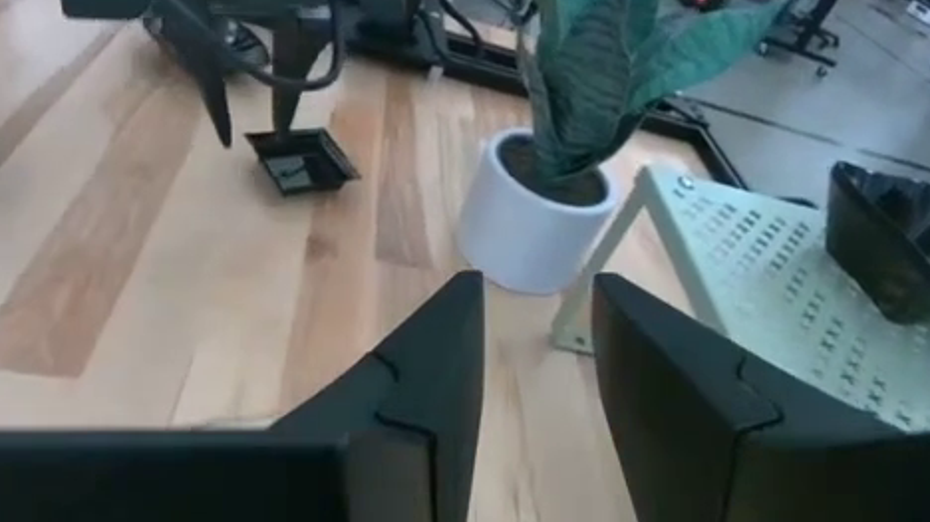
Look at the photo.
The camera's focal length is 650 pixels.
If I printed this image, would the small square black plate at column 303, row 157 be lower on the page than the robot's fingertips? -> No.
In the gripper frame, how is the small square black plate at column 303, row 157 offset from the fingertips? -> It's 13.6 cm left, 8.2 cm down and 34.1 cm forward.
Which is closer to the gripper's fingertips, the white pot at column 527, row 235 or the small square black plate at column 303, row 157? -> Pretty sure it's the white pot.
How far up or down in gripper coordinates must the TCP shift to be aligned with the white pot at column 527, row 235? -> In the gripper's frame, the vertical correction needed to align with the white pot at column 527, row 235 is 11.4 cm down.
